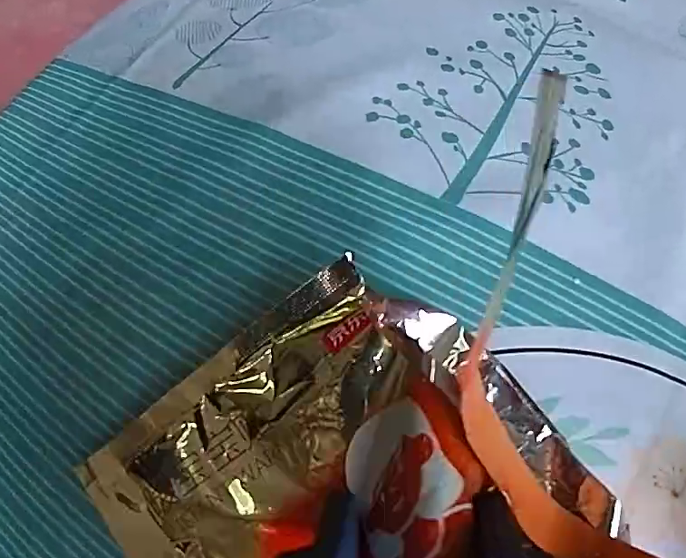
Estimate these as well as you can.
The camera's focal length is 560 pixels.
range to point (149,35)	24.5 centimeters
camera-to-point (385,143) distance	18.9 centimeters
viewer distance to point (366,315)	13.6 centimeters
